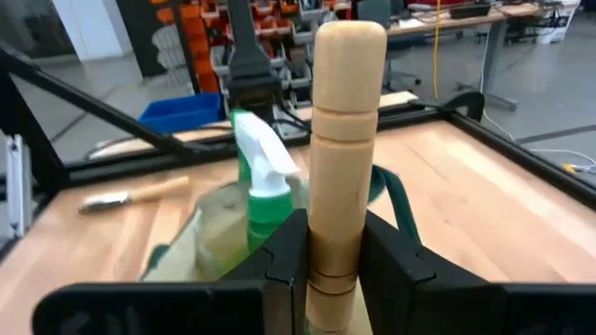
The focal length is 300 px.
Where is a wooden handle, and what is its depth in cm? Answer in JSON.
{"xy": [340, 140], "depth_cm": 7.3}
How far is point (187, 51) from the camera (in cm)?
226.8
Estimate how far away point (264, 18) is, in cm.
196.0
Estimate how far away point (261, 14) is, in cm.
194.7
